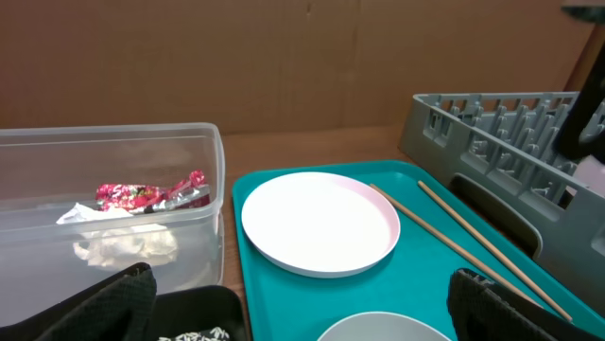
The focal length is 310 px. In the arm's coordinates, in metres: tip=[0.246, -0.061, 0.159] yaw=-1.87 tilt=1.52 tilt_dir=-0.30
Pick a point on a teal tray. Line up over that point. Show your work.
Teal tray: at (297, 303)
Where the gripper would land: below the image
Error right in the image ~ 0.007 m
Error up in the image ~ 0.120 m
Image right, in the arm's axes = (cos(yaw), sin(yaw)) = (cos(-1.87), sin(-1.87)) = (-0.295, -0.956)
Image up, in the arm's axes = (-sin(yaw), cos(yaw)) = (0.956, -0.295)
Move = error right * image right + error up * image up = 0.007 * (-0.295, -0.956) + 0.120 * (0.956, -0.295) = (0.113, -0.042) m
New position = tip + move = (0.246, -0.061) + (0.113, -0.042) = (0.359, -0.103) m
Length of the move = sqrt(0.113**2 + (-0.042)**2) = 0.121 m
Lined up before the move (within 0.02 m)? 0.121 >= 0.02, so no
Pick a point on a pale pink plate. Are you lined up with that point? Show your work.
Pale pink plate: at (319, 222)
Where the gripper would land: below the image
Error right in the image ~ 0.032 m
Error up in the image ~ 0.232 m
Image right, in the arm's axes = (cos(yaw), sin(yaw)) = (cos(-1.87), sin(-1.87)) = (-0.295, -0.956)
Image up, in the arm's axes = (-sin(yaw), cos(yaw)) = (0.956, -0.295)
Move = error right * image right + error up * image up = 0.032 * (-0.295, -0.956) + 0.232 * (0.956, -0.295) = (0.212, -0.099) m
New position = tip + move = (0.246, -0.061) + (0.212, -0.099) = (0.458, -0.160) m
Length of the move = sqrt(0.212**2 + (-0.099)**2) = 0.234 m
Lined up (within 0.02 m)? 0.234 >= 0.02, so no
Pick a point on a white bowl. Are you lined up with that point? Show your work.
White bowl: at (381, 326)
Where the gripper would land: below the image
Error right in the image ~ 0.067 m
Error up in the image ~ 0.074 m
Image right, in the arm's axes = (cos(yaw), sin(yaw)) = (cos(-1.87), sin(-1.87)) = (-0.295, -0.956)
Image up, in the arm's axes = (-sin(yaw), cos(yaw)) = (0.956, -0.295)
Move = error right * image right + error up * image up = 0.067 * (-0.295, -0.956) + 0.074 * (0.956, -0.295) = (0.051, -0.086) m
New position = tip + move = (0.246, -0.061) + (0.051, -0.086) = (0.297, -0.147) m
Length of the move = sqrt(0.051**2 + (-0.086)**2) = 0.100 m
Lined up (within 0.02 m)? 0.100 >= 0.02, so no
